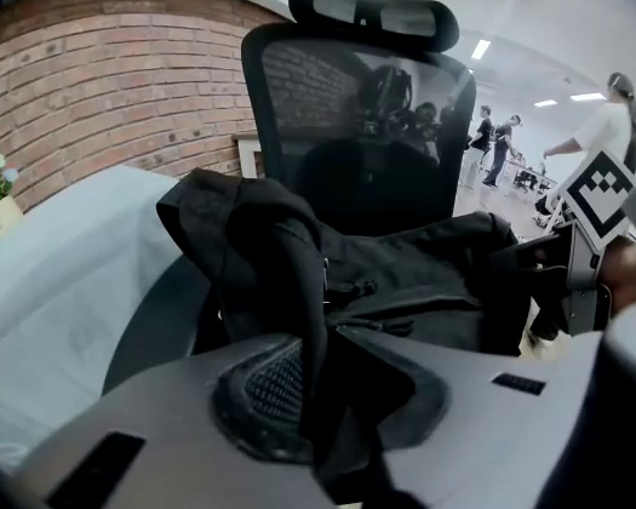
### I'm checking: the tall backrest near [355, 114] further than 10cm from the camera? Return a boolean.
True

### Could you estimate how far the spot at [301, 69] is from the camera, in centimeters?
23.0cm.

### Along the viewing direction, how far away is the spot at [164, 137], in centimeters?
46.0cm.

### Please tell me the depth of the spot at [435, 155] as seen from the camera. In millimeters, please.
322mm.

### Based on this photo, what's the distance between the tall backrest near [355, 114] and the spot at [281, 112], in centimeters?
13.6cm.

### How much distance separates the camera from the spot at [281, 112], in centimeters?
26.4cm.

